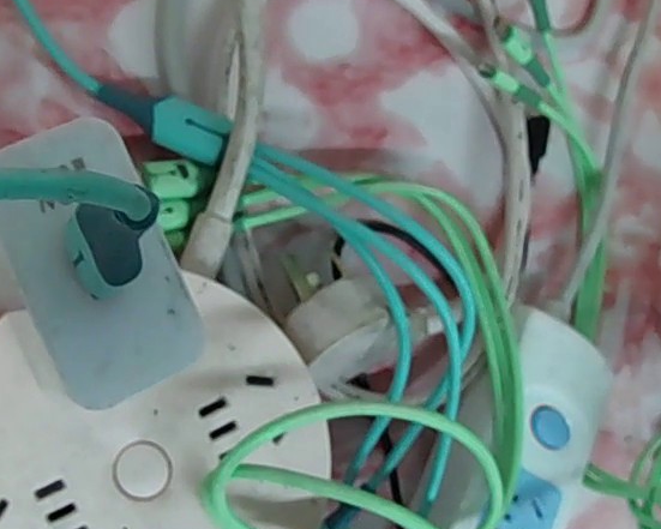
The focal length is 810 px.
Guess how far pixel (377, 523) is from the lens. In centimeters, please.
Depth: 22.0 centimeters.

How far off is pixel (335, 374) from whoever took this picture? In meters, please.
0.225 meters or so.

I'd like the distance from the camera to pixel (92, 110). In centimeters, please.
It's roughly 22.2 centimeters from the lens.

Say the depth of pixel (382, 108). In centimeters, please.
It's roughly 27.4 centimeters from the lens.

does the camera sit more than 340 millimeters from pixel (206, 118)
no

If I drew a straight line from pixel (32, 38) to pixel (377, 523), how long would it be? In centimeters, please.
Best guess: 16.9 centimeters.

